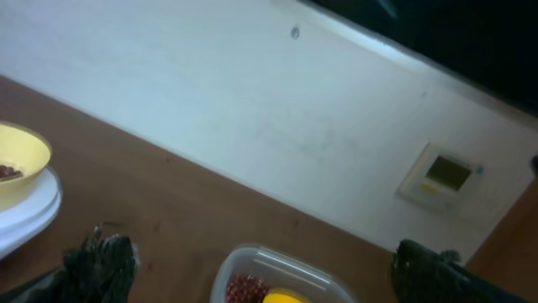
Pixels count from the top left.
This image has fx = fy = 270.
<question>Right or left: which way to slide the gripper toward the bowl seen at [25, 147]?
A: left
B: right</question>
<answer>A</answer>
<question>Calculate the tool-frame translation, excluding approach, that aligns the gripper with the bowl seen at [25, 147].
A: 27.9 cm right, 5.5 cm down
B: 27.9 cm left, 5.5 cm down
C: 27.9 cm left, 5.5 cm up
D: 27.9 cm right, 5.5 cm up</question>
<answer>B</answer>
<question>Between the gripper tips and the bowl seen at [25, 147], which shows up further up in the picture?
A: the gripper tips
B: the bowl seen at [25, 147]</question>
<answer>B</answer>
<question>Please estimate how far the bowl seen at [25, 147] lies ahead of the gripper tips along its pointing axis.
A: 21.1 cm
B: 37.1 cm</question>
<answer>A</answer>
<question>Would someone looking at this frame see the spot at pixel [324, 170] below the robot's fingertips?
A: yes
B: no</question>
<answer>B</answer>
